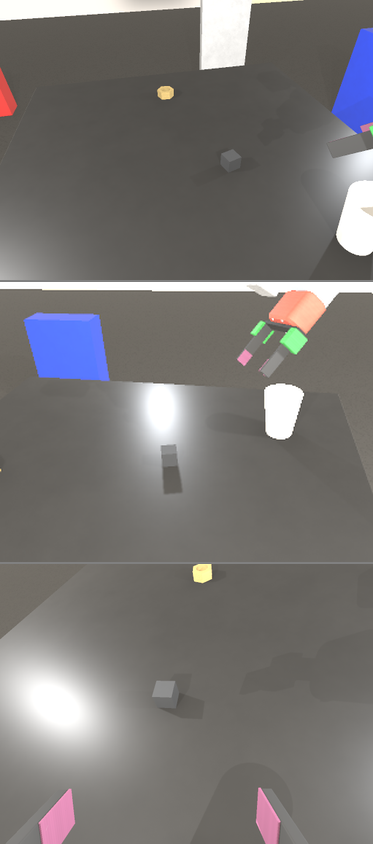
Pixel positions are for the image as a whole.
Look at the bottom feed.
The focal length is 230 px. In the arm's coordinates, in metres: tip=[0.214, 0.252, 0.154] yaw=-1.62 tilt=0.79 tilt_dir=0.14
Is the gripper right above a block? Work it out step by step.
Block: at (165, 694)
Spot straight below the gripper: (200, 828)
Error right in the image ≈ -0.037 m
Error up in the image ≈ 0.154 m
Image right, in the arm's axes = (cos(yaw), sin(yaw)) = (cos(-1.62), sin(-1.62)) = (-0.049, -0.999)
Image up, in the arm's axes = (-sin(yaw), cos(yaw)) = (0.999, -0.049)
Move = error right × image right + error up × image up = -0.037 × (-0.049, -0.999) + 0.154 × (0.999, -0.049) = (0.156, 0.029) m
Target = tip + move = (0.214, 0.252) + (0.156, 0.029) = (0.370, 0.281) m
Length of the move = √(0.156² + 0.029²) = 0.159 m
Lined up (within 0.02 m)? 0.159 ≥ 0.02, so no
